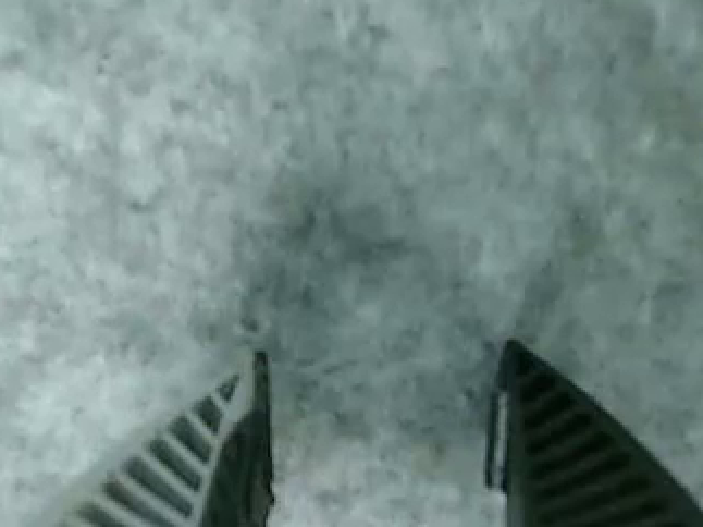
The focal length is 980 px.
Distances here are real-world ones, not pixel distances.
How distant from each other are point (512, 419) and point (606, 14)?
46 millimetres

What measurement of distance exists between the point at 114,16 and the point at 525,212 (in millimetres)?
50

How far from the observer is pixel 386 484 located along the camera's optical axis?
122 mm

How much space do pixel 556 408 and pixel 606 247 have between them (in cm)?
2.0

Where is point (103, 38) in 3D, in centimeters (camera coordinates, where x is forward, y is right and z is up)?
(10.7, -2.7, 2.4)

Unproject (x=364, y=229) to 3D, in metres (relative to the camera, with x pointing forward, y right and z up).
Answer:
(0.113, 0.002, 0.004)

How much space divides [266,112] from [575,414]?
4.8cm

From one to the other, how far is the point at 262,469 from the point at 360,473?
15 mm

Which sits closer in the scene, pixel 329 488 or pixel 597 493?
pixel 597 493

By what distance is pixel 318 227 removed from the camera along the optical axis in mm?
113

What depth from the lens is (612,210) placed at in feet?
0.371

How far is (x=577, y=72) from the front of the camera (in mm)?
109

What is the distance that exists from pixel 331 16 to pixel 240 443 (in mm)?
47

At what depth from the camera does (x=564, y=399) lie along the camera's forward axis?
0.109m

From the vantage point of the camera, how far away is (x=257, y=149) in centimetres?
11.1

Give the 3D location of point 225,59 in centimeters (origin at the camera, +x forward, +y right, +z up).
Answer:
(10.8, -1.4, 2.2)

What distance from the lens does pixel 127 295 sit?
0.116 meters

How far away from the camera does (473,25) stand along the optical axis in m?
0.108

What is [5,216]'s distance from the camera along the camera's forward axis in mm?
113

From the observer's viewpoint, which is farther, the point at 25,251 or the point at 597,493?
the point at 25,251
